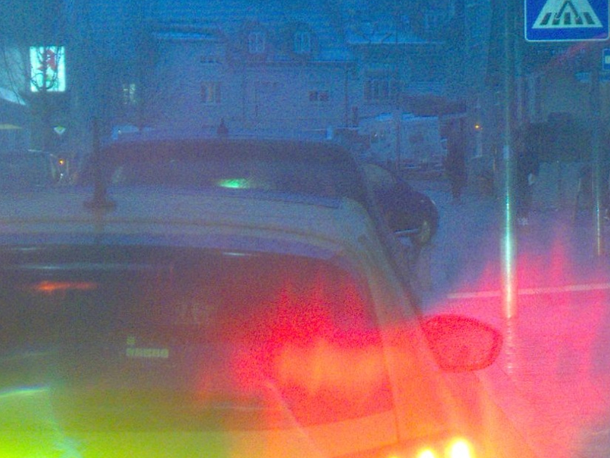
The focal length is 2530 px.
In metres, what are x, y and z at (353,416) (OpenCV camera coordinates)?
(0.08, 0.32, 4.39)

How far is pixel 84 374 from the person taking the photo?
462 centimetres

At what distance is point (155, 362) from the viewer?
461 centimetres

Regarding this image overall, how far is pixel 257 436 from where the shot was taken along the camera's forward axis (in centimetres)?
435

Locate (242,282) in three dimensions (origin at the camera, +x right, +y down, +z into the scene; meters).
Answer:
(-0.12, 0.10, 4.77)

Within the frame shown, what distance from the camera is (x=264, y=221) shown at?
5.18 metres

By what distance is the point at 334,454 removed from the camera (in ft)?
14.2

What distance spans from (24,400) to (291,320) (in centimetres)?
53

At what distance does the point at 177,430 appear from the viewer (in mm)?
4324

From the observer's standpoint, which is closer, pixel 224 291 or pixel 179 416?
pixel 179 416

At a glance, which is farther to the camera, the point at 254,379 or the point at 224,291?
the point at 224,291

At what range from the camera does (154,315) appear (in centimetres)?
469

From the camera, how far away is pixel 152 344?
15.3ft

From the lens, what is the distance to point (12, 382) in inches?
176

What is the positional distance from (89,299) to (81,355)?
12cm

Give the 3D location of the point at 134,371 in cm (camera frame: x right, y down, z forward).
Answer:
(-31, 26, 458)

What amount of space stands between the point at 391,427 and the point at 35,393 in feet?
2.11

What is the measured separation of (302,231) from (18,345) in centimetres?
77

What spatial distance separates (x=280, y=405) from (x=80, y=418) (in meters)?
0.35

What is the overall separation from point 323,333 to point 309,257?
273 millimetres

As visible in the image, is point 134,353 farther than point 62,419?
Yes
